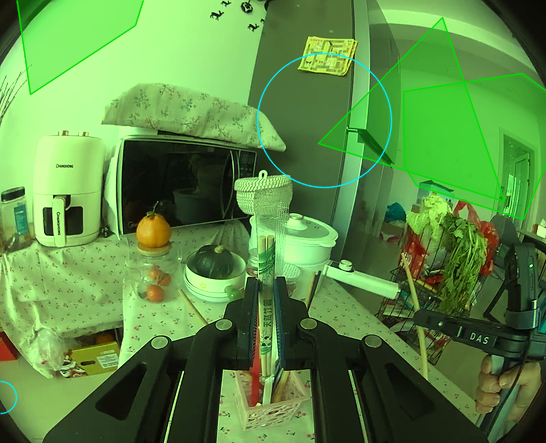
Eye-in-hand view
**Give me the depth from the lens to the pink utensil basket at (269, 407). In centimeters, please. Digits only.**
16.6

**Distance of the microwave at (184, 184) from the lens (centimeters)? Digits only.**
55.4

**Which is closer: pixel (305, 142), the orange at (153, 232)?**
orange at (153, 232)

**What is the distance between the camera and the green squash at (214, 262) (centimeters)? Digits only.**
47.3

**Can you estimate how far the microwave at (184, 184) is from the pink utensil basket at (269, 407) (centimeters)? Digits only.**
55.7

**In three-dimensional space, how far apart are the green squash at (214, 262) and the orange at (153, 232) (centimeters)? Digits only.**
15.7

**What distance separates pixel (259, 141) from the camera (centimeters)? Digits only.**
65.9

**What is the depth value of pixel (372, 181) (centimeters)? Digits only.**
82.3

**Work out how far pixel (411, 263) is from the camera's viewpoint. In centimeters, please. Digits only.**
50.5

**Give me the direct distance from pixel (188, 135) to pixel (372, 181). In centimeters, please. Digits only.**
75.2

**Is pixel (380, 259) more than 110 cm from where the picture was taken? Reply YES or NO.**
YES

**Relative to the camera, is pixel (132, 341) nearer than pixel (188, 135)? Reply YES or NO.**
YES

